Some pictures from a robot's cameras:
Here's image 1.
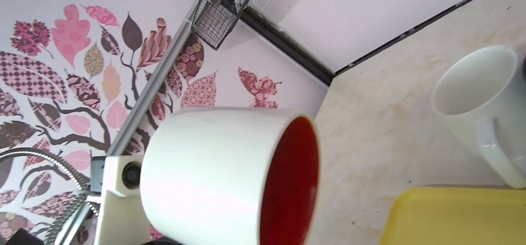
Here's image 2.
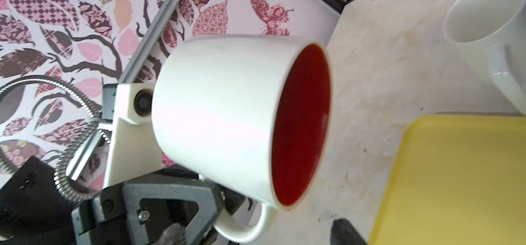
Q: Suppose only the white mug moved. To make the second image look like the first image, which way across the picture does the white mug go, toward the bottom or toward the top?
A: toward the bottom
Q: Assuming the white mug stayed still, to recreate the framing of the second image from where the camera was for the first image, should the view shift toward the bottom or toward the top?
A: toward the bottom
